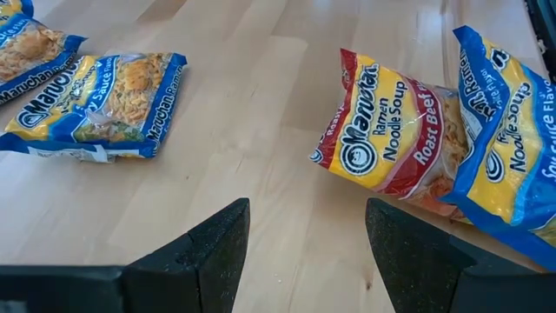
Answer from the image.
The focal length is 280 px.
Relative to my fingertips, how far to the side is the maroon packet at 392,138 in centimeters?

Right by 6.3 centimeters.

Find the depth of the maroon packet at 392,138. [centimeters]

Roughly 18.4 centimeters.

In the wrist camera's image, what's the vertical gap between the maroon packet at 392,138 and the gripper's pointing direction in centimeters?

Up by 0.5 centimeters.

